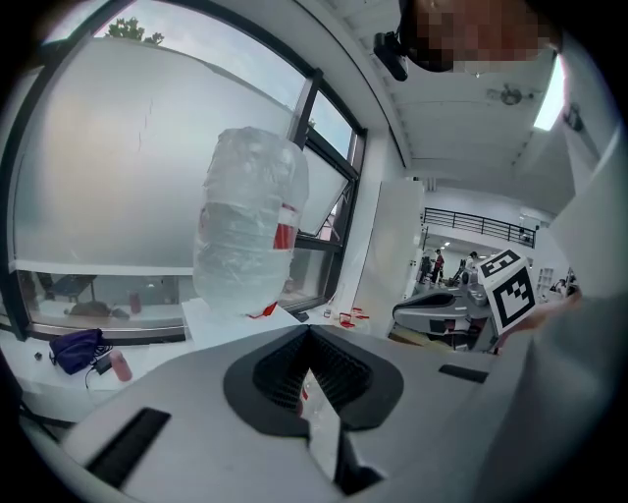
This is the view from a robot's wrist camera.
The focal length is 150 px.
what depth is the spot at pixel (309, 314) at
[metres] 1.34 metres.
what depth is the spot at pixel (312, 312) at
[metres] 1.39 metres.
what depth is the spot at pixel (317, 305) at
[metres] 1.53 metres.
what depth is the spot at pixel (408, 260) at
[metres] 1.20 metres.
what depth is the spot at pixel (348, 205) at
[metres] 1.58 metres.
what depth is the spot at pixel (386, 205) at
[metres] 1.36 metres.
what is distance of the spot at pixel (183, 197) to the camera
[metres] 0.58 metres.
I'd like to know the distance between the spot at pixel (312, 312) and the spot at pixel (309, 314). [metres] 0.06 metres.
